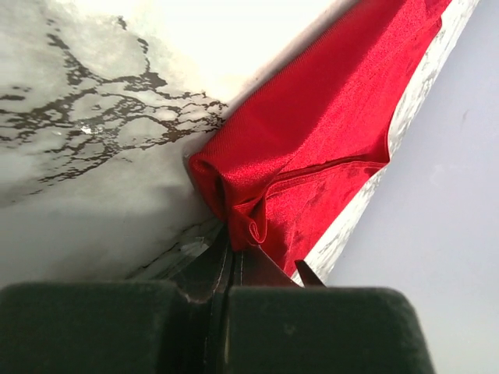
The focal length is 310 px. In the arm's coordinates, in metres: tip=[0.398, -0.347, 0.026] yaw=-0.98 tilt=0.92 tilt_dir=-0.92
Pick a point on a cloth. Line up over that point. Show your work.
Cloth: at (286, 163)
Going straight down, the gripper lands at: (230, 223)
Offset right in the image ≈ 0.014 m
Offset up in the image ≈ 0.041 m
Image right, in the arm's axes = (cos(yaw), sin(yaw)) = (cos(-0.98), sin(-0.98)) = (0.557, -0.830)
Image up, in the arm's axes = (-sin(yaw), cos(yaw)) = (0.830, 0.557)
Move = offset right · image right + offset up · image up = 0.014 · (0.557, -0.830) + 0.041 · (0.830, 0.557) = (0.042, 0.011) m
New position = tip + move = (0.398, -0.347) + (0.042, 0.011) = (0.440, -0.336) m
Length of the move = √(0.042² + 0.011²) = 0.043 m
Lined up to begin with (within 0.02 m)? 0.043 ≥ 0.02, so no
